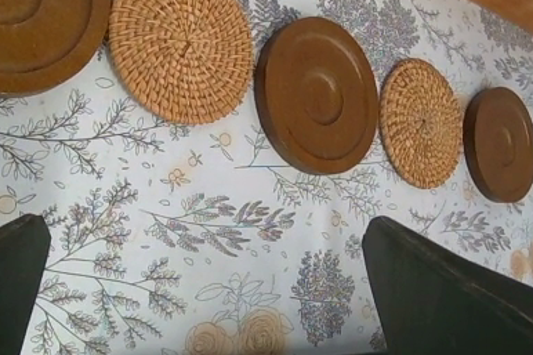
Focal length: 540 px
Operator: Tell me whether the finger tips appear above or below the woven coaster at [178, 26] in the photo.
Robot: Below.
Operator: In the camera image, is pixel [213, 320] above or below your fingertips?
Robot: Below.
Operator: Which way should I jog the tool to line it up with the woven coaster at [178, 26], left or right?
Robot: Left.
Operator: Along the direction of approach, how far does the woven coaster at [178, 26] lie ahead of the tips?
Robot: 17.8 centimetres.
